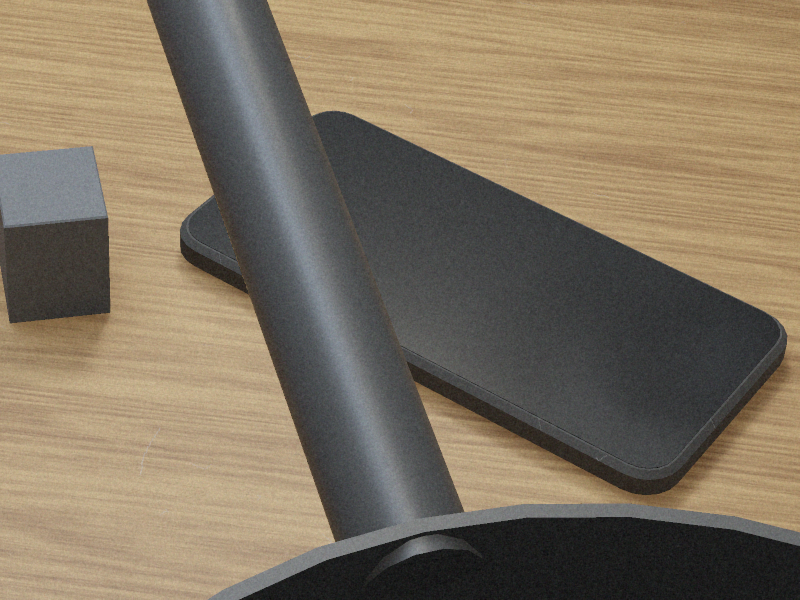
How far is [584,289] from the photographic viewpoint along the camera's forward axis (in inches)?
23.86

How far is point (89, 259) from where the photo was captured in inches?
23.18

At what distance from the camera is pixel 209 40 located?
462 mm

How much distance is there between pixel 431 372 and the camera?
0.584 metres

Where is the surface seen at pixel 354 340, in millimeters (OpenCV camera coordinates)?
(-8, 7, 422)

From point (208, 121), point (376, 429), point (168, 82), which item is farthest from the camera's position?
point (168, 82)

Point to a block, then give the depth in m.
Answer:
[53,235], 0.581 m

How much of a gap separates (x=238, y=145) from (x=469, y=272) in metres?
0.168

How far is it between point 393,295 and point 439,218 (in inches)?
1.24

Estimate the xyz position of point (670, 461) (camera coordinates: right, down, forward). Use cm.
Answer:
(6.1, 3.6, 56.5)

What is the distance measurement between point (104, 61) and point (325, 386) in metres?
0.278

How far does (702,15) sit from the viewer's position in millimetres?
708

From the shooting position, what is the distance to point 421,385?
23.22 inches

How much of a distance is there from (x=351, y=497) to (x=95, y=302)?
204 millimetres

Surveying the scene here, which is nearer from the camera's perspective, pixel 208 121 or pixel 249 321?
pixel 208 121

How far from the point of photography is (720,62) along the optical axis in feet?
2.270

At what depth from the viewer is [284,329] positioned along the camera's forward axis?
428 mm

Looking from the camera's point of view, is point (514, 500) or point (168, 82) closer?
point (514, 500)
